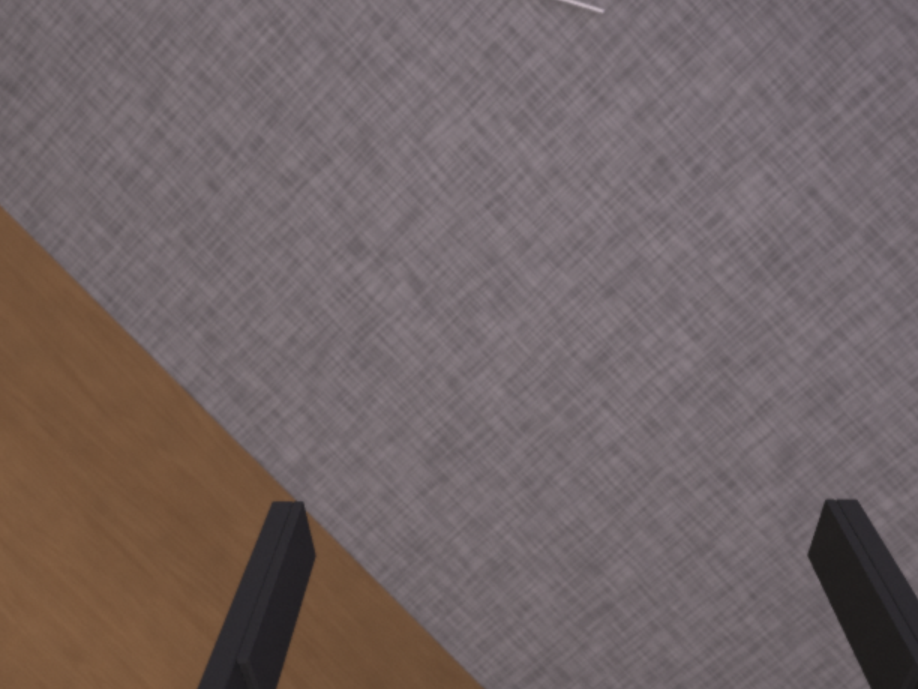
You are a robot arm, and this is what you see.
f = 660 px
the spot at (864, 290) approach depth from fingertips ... 235 millimeters
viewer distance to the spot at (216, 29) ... 378 millimeters
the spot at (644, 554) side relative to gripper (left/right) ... right
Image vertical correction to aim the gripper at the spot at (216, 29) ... up
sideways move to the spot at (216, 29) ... left by 176 millimeters
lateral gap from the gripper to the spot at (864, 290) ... right by 192 millimeters
